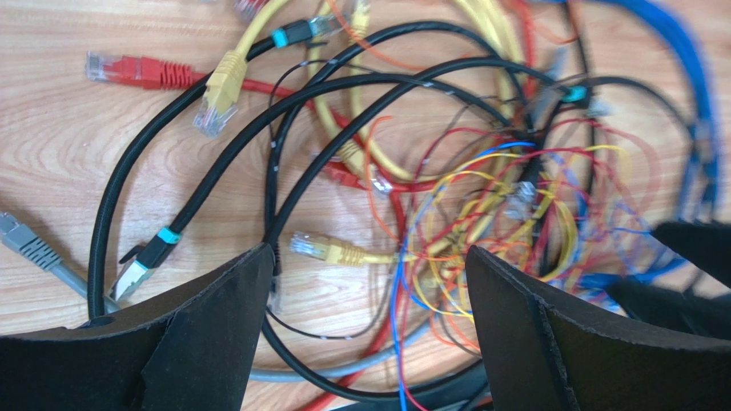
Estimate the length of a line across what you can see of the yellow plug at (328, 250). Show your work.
Actual size ≈ 5.9 cm
Edges: (290, 240), (382, 264)
Size in pixels = sqrt((382 - 290)^2 + (264 - 240)^2) = 95 px
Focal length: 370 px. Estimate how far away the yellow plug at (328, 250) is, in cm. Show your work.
Depth = focal length * actual size / size in pixels = 370 * 5.9 / 95 = 23.0 cm
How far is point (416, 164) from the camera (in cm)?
24.3
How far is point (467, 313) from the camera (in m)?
0.265
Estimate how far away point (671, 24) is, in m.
0.321
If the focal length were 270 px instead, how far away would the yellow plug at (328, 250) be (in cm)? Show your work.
Depth = focal length * actual size / size in pixels = 270 * 5.9 / 95 = 16.8 cm
